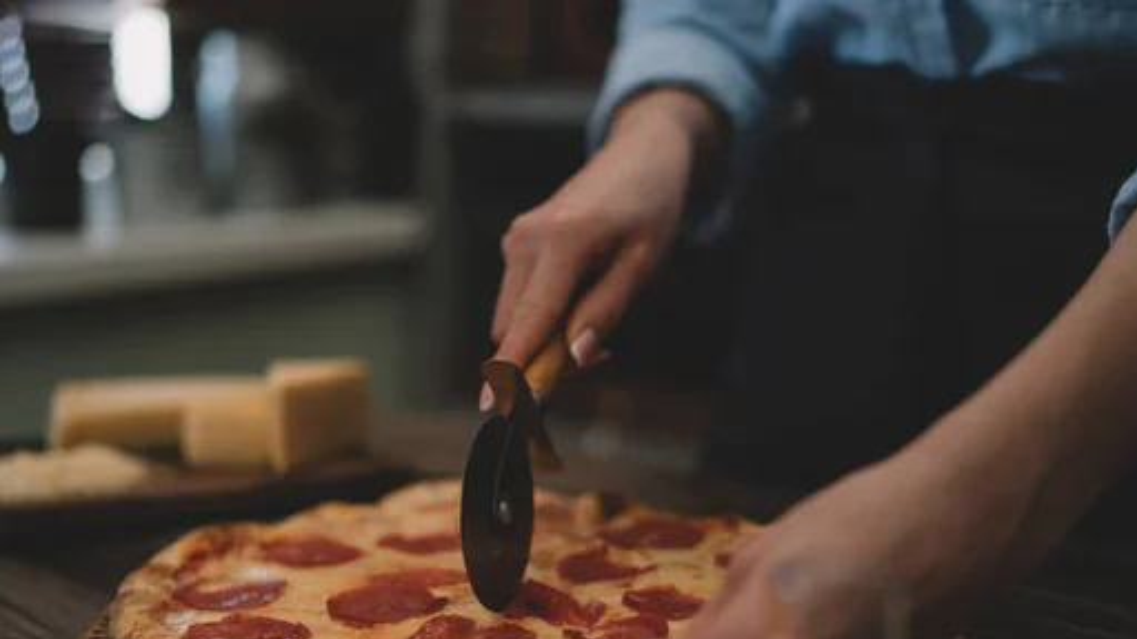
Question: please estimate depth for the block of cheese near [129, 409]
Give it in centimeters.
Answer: 119.8 centimeters.

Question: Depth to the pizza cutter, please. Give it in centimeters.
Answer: 90.3 centimeters.

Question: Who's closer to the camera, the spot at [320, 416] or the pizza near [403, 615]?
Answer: The pizza near [403, 615].

